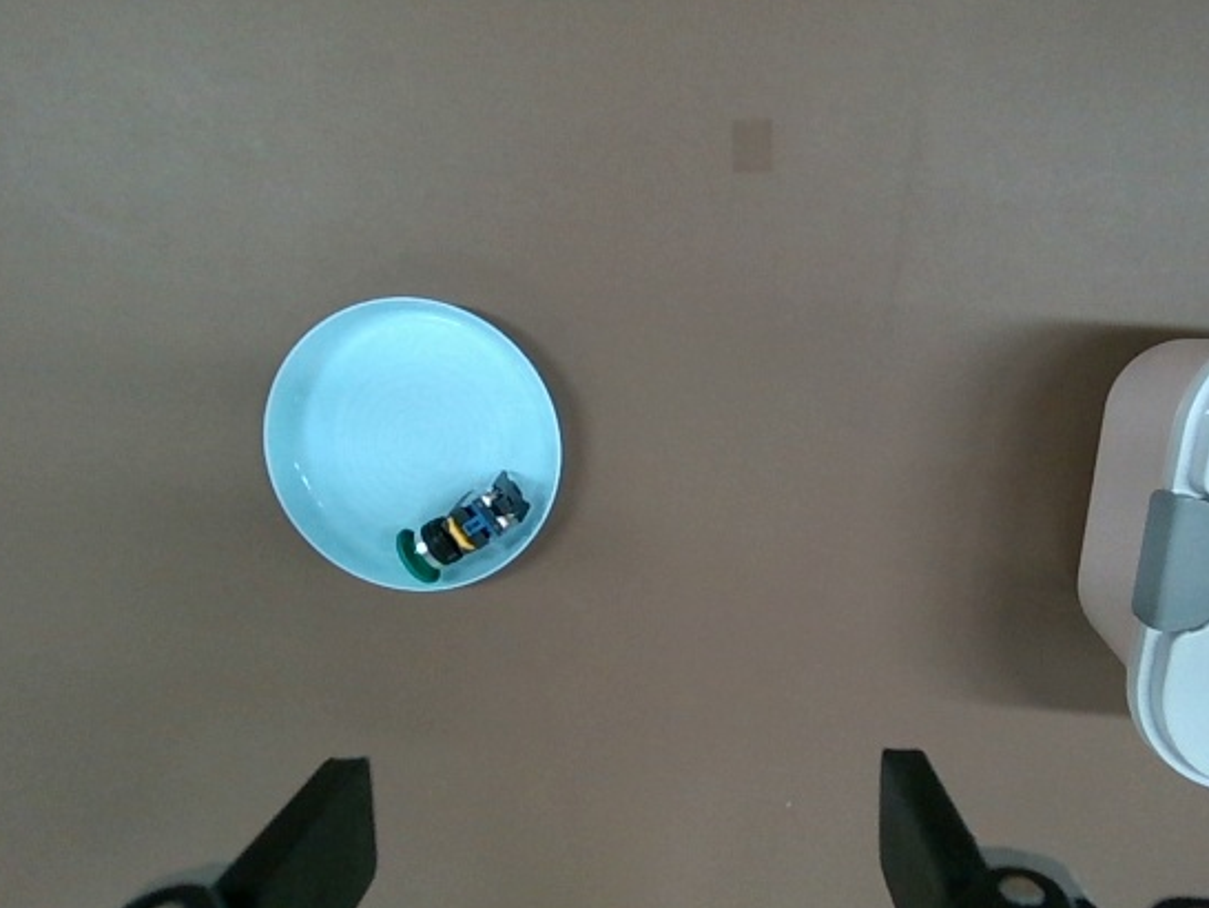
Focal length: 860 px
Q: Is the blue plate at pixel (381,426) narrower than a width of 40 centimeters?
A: Yep.
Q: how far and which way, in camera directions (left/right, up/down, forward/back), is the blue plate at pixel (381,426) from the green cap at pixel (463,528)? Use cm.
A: Left by 6.0 centimeters, up by 6.1 centimeters, forward by 3.1 centimeters.
